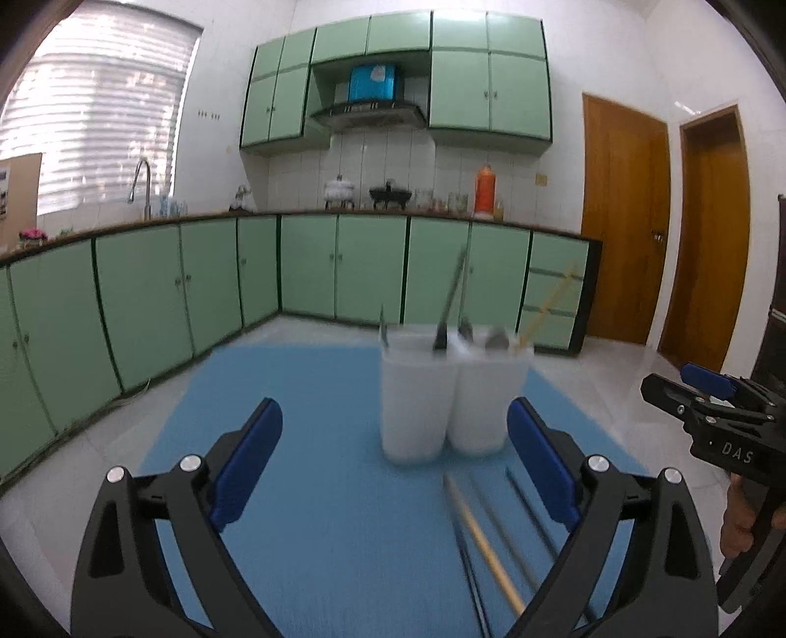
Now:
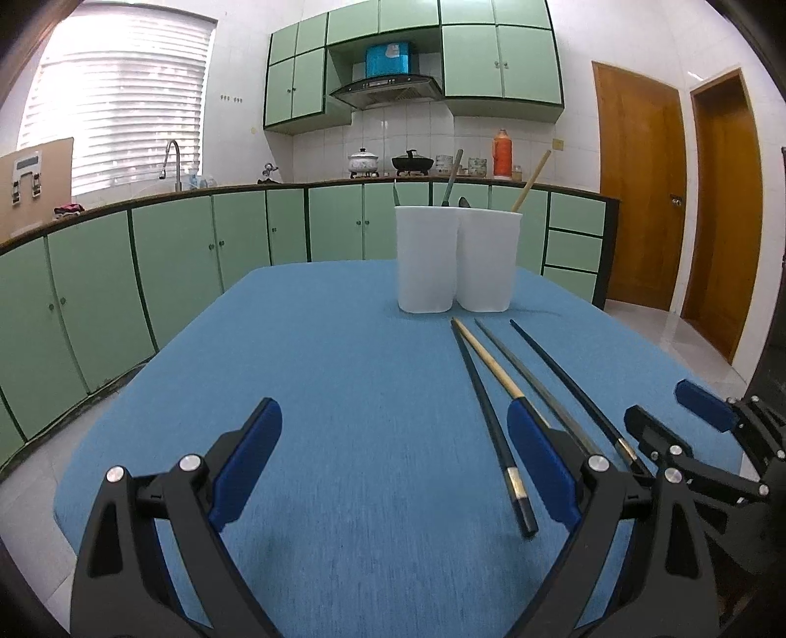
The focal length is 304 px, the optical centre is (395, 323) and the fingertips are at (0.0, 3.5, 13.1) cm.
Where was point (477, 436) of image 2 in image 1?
out of view
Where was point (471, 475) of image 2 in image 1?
out of view
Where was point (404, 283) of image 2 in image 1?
[388, 424]
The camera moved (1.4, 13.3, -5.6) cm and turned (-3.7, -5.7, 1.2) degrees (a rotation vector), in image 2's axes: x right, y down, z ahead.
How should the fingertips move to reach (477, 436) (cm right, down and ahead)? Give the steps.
In image 1: out of view, so can't triangulate
Depth by eye ≈ 16.6 cm
Right of the camera ≈ 4.8 cm
Down from the camera ≈ 6.6 cm
Offset = (right, down, depth) − fingertips = (4.8, 6.6, 16.6) − (0.0, 3.5, 13.1) = (4.8, 3.1, 3.5) cm
Between the fingers? no
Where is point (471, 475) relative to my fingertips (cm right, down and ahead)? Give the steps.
In image 1: out of view, so can't triangulate
Depth by eye ≈ 13.9 cm
Right of the camera ≈ 3.9 cm
Down from the camera ≈ 7.8 cm
Offset = (right, down, depth) − fingertips = (3.9, 7.8, 13.9) − (0.0, 3.5, 13.1) = (3.9, 4.3, 0.8) cm
Between the fingers? no
